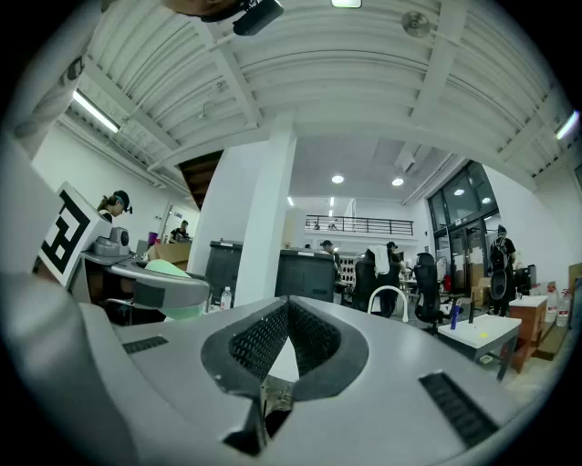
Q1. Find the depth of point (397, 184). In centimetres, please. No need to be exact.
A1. Around 501 centimetres

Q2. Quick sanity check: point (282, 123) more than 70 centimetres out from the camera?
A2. Yep

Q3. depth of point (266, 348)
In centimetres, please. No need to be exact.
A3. Around 7 centimetres

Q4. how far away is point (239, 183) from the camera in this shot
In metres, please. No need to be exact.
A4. Around 1.78 metres

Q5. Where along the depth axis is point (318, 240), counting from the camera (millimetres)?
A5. Around 6483 millimetres

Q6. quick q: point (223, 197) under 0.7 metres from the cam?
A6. Nope

